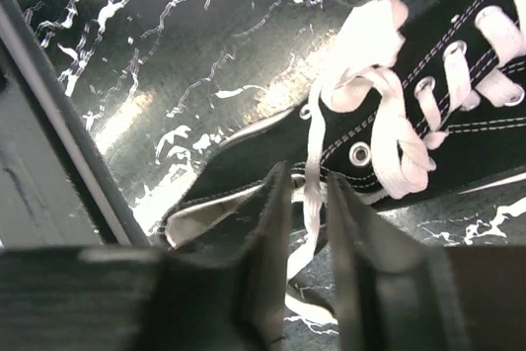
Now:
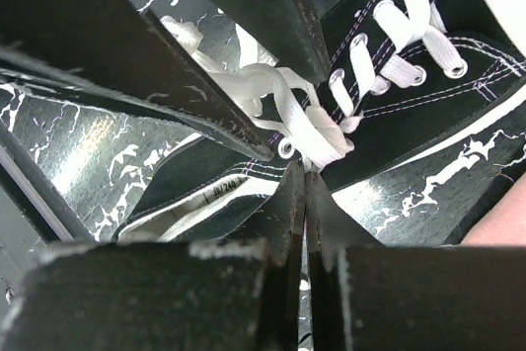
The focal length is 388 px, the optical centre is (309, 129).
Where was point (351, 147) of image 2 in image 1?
[433, 167]
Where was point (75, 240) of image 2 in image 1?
[114, 213]
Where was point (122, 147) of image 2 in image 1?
[174, 127]
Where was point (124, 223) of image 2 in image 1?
[175, 209]
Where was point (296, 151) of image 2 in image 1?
[370, 161]
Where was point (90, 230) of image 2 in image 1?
[129, 205]
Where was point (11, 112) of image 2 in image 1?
[70, 76]
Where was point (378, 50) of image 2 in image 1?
[478, 62]
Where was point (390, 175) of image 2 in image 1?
[457, 198]
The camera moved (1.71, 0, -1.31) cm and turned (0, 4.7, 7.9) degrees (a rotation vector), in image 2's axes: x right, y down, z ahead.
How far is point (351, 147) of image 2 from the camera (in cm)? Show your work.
Same point in image 1: (433, 167)
Lens distortion: small
With the camera's turn undone = (433, 167) rotated by (0, -4.7, -7.9) degrees = (403, 151)
Disparity in x = 403 − 351 = 52 px
Pixels from centre = 403 − 309 = 94 px
Depth = (focal length × move right − pixels from centre × move ahead) ÷ disparity = (388 × 1.71 − 94 × (-1.31)) ÷ 52 = (663.48 − (-123.14)) ÷ 52 = 786.62 ÷ 52 = 15.1 cm
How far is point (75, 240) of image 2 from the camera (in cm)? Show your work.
Same point in image 1: (114, 213)
Lens distortion: small
With the camera's turn undone = (114, 213) rotated by (0, -4.7, -7.9) degrees = (87, 246)
Disparity in x = 87 − 75 = 12 px
Pixels from centre = 87 − 309 = -222 px
Depth = (focal length × move right − pixels from centre × move ahead) ÷ disparity = (388 × 1.71 − (-222) × (-1.31)) ÷ 12 = (663.48 − 290.82) ÷ 12 = 372.66 ÷ 12 = 31.1 cm
